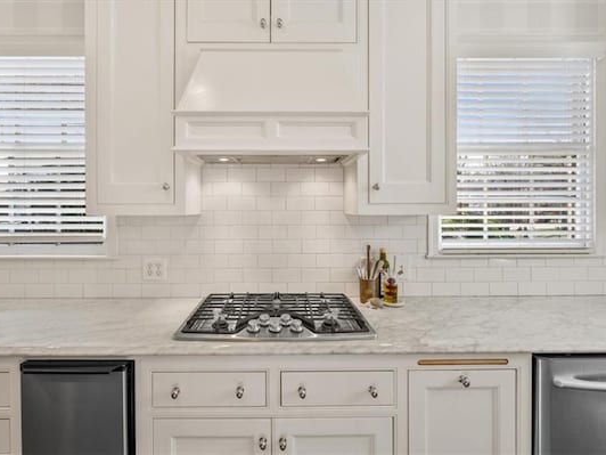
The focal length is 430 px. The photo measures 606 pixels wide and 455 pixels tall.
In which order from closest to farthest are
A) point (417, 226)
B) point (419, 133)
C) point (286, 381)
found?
point (286, 381), point (419, 133), point (417, 226)

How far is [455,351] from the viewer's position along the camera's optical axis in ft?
5.07

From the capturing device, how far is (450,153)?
1.91m

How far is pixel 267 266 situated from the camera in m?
2.23

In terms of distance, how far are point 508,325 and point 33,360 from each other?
1799 millimetres

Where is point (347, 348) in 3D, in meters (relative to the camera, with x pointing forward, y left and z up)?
(1.52, -0.16, -0.42)

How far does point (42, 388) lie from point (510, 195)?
228cm

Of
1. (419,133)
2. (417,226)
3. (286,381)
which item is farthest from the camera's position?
(417,226)

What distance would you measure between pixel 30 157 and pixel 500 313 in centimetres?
241

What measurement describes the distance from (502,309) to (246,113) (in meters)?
1.45

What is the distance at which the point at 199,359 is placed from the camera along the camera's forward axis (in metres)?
1.51

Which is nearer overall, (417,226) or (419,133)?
(419,133)

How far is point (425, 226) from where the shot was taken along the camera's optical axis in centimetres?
228

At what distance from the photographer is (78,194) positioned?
2.16 meters

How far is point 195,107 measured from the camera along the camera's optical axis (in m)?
1.63

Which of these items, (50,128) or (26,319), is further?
(50,128)

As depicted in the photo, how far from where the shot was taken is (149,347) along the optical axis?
1.47 m

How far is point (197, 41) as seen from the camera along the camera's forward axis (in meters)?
1.81

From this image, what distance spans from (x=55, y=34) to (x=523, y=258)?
2.65 m

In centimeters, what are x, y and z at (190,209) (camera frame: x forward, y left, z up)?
(193, 51, 8)

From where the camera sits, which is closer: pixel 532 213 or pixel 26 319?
pixel 26 319

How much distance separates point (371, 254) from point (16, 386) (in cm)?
164

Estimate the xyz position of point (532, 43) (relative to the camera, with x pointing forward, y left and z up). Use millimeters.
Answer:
(2256, -1162, 932)
